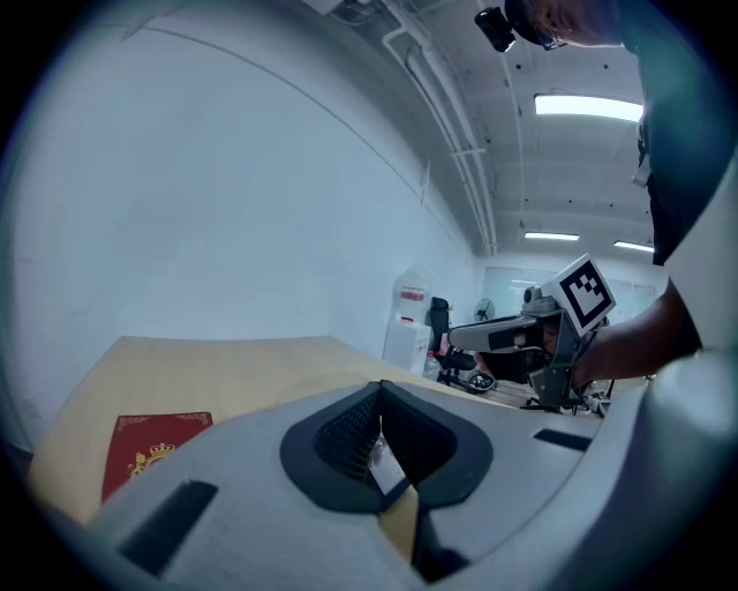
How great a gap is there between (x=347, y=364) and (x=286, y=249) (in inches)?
23.79

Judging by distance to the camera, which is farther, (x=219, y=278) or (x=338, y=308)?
(x=338, y=308)

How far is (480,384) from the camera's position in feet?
6.492

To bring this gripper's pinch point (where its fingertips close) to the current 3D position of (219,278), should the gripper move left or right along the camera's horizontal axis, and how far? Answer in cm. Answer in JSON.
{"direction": "left", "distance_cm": 63.9}

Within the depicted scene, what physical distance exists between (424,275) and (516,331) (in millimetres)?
1364

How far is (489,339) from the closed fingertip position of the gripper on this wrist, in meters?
0.138

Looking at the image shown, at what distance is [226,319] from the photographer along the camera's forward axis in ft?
1.989

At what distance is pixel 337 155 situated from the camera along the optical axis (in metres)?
0.896

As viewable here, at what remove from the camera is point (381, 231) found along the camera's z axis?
1.308m

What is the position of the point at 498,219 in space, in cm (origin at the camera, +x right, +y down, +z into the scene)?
(327.1, -202.8, 381.8)

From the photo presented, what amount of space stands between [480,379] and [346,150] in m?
2.855

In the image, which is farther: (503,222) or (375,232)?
(503,222)

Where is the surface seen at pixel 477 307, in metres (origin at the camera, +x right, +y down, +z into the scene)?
(2.795, 0.299, 4.319)

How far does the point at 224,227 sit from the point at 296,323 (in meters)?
0.569

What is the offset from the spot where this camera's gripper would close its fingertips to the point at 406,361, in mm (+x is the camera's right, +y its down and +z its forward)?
(252, 482, 1256)

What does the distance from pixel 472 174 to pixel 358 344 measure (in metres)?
2.492

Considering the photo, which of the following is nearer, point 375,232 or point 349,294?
point 349,294

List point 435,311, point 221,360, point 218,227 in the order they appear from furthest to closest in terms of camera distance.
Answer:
point 435,311
point 218,227
point 221,360

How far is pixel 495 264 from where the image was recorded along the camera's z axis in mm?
4229

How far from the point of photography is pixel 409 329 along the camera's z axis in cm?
137.8

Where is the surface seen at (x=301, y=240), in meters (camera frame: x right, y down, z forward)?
(-0.376, -0.288, 0.836)

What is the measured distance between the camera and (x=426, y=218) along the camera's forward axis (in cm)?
188.6

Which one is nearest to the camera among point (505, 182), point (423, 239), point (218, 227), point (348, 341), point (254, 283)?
point (218, 227)

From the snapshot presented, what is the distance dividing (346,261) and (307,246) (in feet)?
0.936

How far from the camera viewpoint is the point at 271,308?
2.496 feet

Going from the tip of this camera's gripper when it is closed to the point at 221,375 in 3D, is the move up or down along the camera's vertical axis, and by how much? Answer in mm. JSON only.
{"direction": "down", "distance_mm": 170}

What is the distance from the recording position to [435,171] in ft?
6.581
